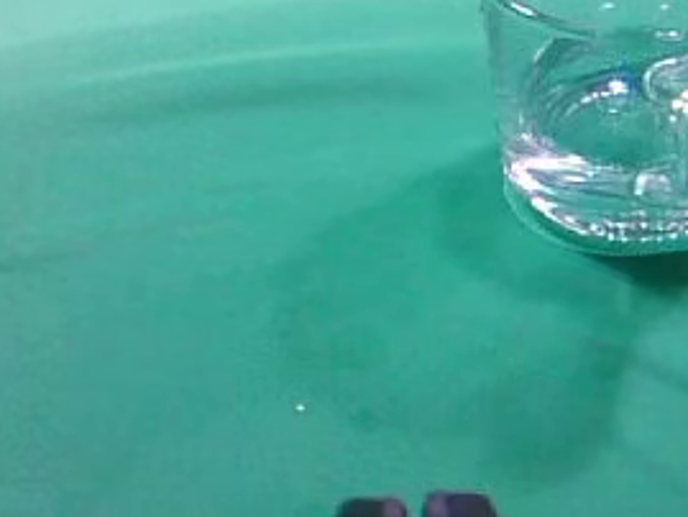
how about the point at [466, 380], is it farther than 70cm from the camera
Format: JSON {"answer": false}
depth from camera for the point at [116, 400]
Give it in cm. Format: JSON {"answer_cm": 32.5}
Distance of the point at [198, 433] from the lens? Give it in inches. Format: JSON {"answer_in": 12.4}
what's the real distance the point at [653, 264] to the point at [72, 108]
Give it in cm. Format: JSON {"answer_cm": 20.5}
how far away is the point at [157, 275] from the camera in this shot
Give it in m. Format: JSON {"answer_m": 0.363}
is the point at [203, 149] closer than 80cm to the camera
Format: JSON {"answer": true}
